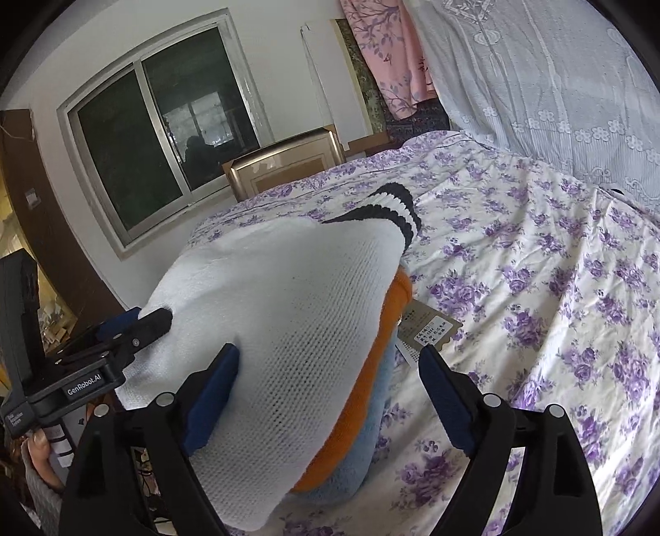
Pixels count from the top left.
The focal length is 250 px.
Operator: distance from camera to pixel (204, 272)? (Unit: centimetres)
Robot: It's roughly 16.5 cm from the lens.
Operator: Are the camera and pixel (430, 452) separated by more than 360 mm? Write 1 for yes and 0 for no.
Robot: 0
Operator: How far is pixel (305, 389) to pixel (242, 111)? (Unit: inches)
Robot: Approximately 60.9 in.
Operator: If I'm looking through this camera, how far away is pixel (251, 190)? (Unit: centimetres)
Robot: Estimated at 128.8 cm.
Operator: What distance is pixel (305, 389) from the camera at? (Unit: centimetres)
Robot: About 8.6 cm from the camera.
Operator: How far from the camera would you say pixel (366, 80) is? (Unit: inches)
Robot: Depth: 44.1 in.
